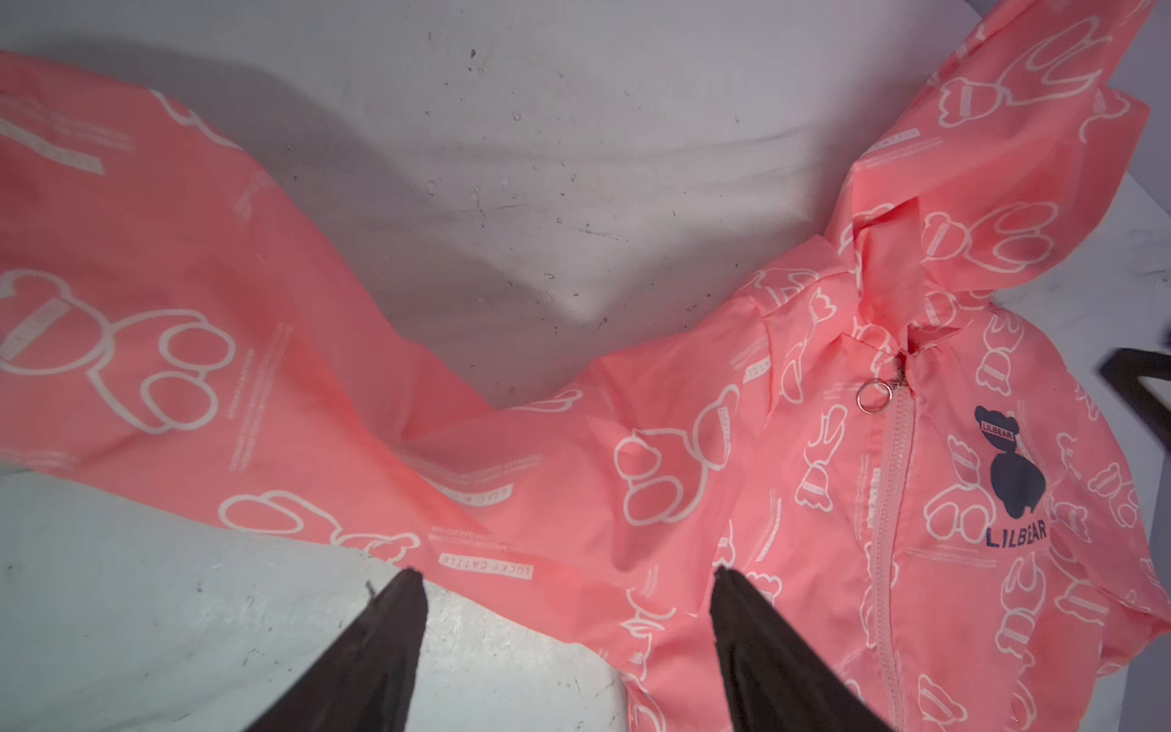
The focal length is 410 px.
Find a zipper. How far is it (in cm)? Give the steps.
Pixel: (900, 420)
Edges: (886, 692), (898, 356)
Size in pixels = sqrt((898 - 886)**2 + (692 - 356)**2) = 336 px
Physical size ~ 21.8 cm
Depth = focal length * physical size / size in pixels = 410 * 21.8 / 336 = 26.6 cm
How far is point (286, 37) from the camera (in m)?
0.165
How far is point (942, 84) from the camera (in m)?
0.225
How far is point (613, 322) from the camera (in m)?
0.216
